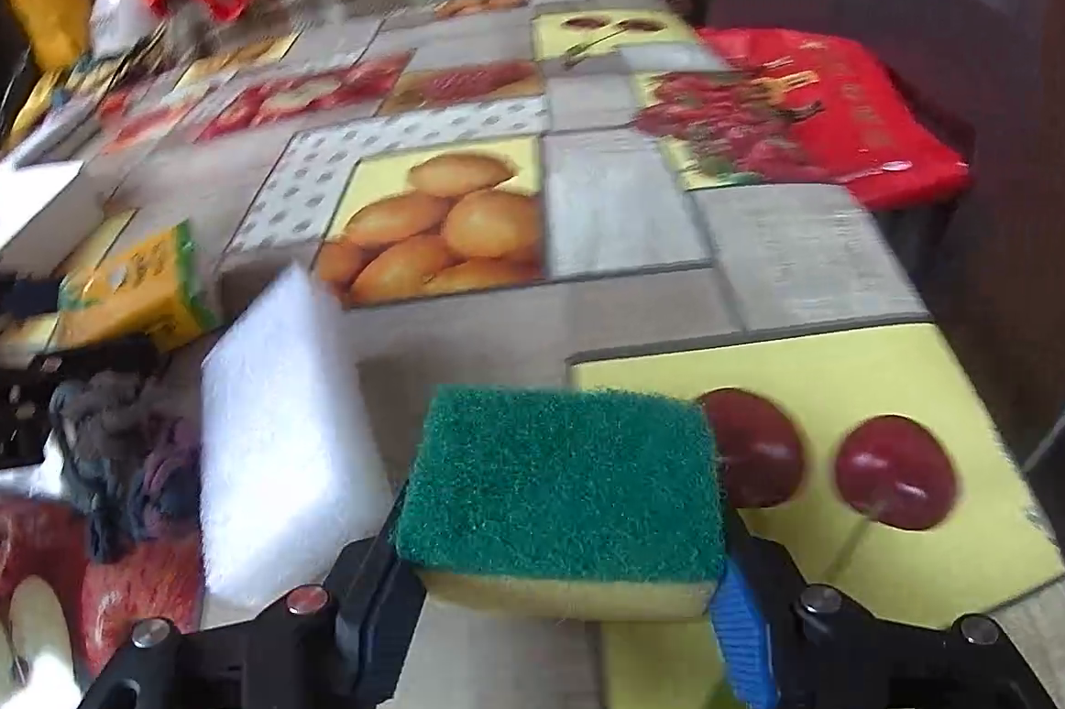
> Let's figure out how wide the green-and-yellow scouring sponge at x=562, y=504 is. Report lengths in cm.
Around 6.0 centimetres
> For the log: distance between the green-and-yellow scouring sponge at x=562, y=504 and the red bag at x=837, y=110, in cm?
Around 56.1 centimetres
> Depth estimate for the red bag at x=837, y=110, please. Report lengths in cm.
Around 50.0 centimetres
